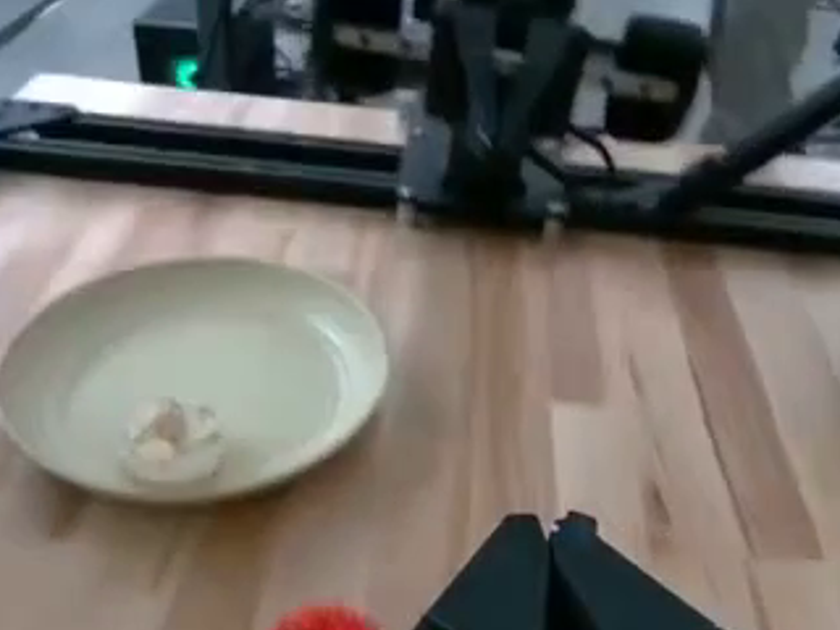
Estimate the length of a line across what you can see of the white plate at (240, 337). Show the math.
Physical size ≈ 20.3 cm
Edge pixels: (0, 413), (383, 349)
Apparent size = √((383 - 0)² + (413 - 349)²) = 388 px
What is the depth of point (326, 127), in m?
0.787
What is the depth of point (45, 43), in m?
2.807
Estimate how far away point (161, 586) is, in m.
0.383
